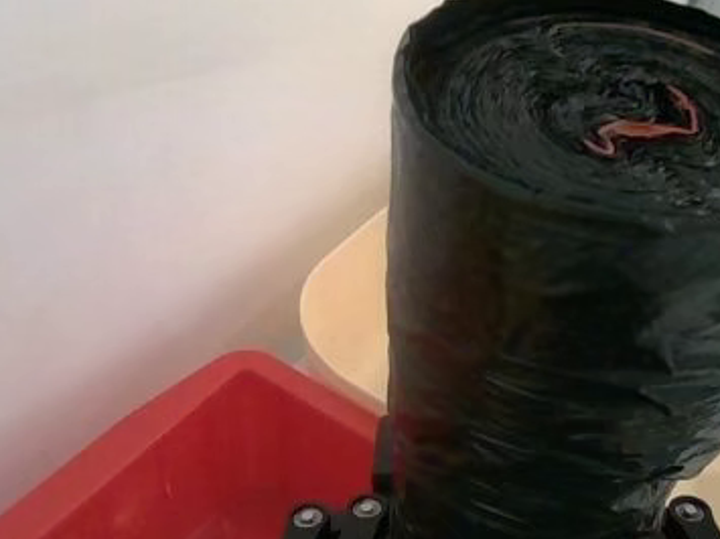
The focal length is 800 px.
What depth would a depth sensor at the camera report for pixel (132, 375)?
[a] 17 inches [b] 24 inches [c] 12 inches
=> [c]
What depth would a depth sensor at the camera report for pixel (566, 517)?
[a] 2 inches [b] 4 inches
=> [b]
What depth would a depth sensor at the camera report for pixel (457, 201)?
[a] 2 inches [b] 3 inches
=> [b]
What depth would a depth sensor at the camera report for pixel (84, 497)?
[a] 5 inches [b] 2 inches [c] 10 inches [d] 1 inch
=> [c]
What depth would a depth sensor at the camera report for pixel (485, 78), in inches?
=> 3 inches
